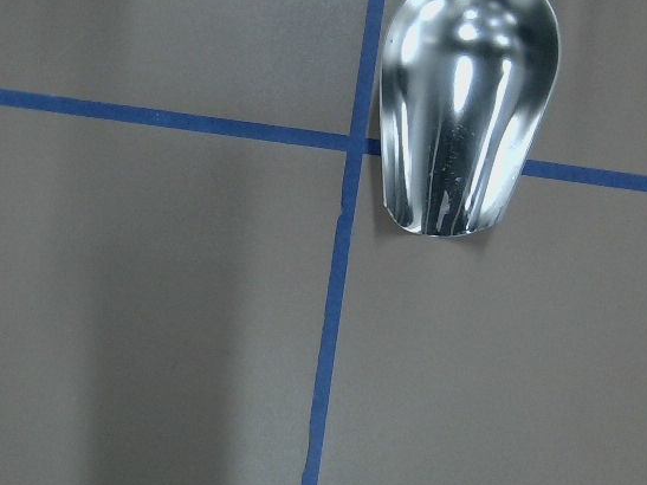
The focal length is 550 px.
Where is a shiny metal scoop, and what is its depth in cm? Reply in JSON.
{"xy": [472, 46], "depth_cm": 29.5}
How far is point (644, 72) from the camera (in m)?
0.336
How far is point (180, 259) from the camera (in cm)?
33.6
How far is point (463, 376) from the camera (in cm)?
34.0
